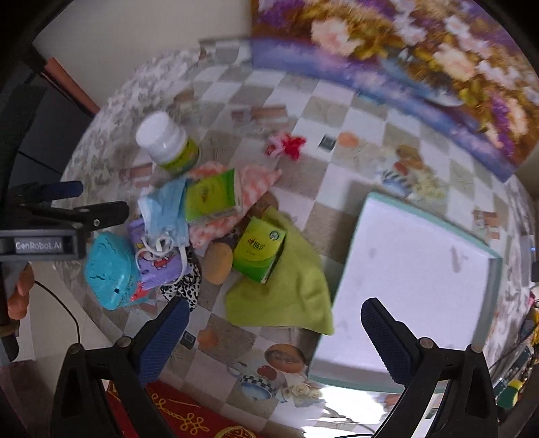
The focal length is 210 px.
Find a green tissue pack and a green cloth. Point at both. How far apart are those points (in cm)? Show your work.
Green tissue pack: at (259, 248), depth ≈ 22.7 cm
Green cloth: at (294, 295), depth ≈ 22.4 cm
Difference across the image ≈ 6.6 cm
Depth difference = 22.7 - 22.4 = 0.3 cm
Distance = √(difference across the image² + depth difference²) = √(6.6² + 0.3²) = 6.6 cm
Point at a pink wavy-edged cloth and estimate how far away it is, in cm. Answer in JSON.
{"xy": [257, 178], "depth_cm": 25.3}
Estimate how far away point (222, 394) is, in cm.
22.6
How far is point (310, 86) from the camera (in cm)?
29.4
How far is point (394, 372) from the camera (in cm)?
6.1
